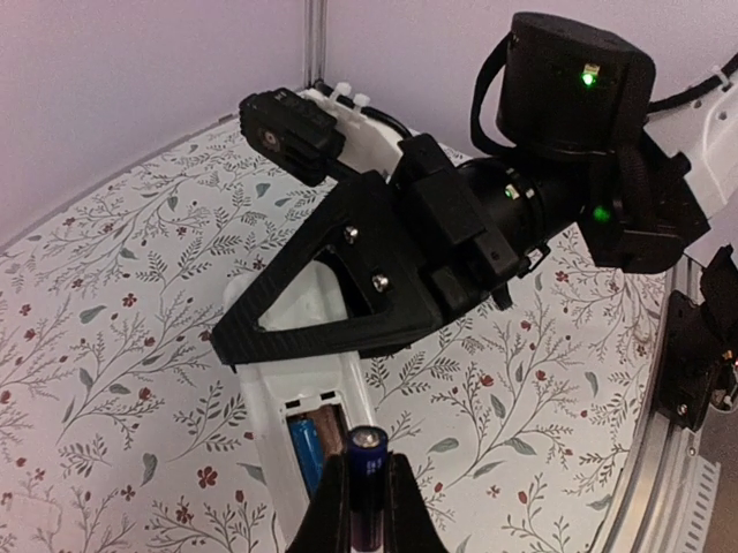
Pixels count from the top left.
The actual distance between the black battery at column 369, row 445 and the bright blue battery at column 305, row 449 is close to 2.3 inches.
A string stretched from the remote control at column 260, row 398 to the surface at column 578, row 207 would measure 7.1 inches.
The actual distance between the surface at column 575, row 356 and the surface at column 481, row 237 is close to 11.7 inches.
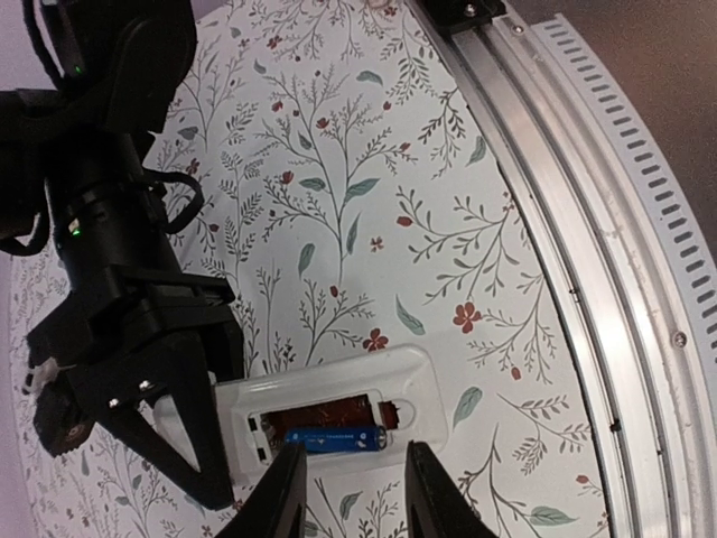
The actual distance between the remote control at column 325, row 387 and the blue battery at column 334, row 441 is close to 0.9 inches.
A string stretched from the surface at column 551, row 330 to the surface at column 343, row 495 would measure 7.1 inches.
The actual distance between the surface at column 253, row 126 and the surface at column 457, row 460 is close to 12.8 inches.
